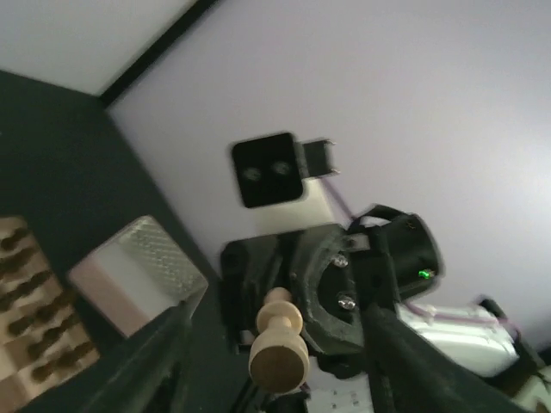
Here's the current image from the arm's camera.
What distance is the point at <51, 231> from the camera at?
18.8 inches.
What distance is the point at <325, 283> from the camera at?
6.7 inches.
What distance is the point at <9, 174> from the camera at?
18.6 inches.
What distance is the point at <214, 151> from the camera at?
31.8 inches.
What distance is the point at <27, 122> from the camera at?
22.0 inches.
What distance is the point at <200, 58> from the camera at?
31.3 inches.
